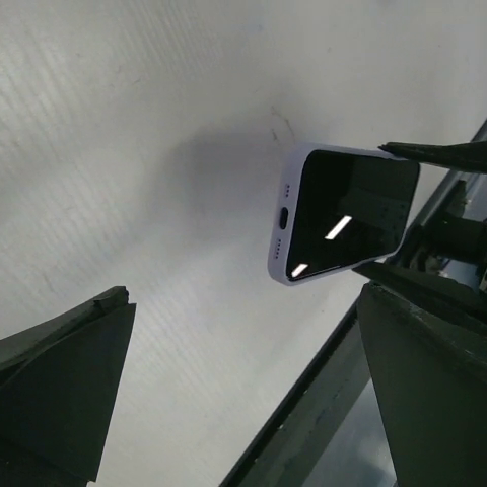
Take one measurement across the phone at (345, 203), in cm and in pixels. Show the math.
Physical size ≈ 7.3 cm
Edge pixels: (334, 271), (354, 149)
Apparent size = √((354 - 334)² + (271 - 149)²) = 124 px
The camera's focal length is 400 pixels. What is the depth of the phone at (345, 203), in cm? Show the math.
Distance = focal length × physical size / apparent size = 400 × 7.3 / 124 = 23.5 cm
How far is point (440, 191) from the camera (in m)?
0.572
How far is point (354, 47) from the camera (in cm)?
33.3
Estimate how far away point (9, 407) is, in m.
0.073
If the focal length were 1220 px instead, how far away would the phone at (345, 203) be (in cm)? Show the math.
Distance = focal length × physical size / apparent size = 1220 × 7.3 / 124 = 71.8 cm
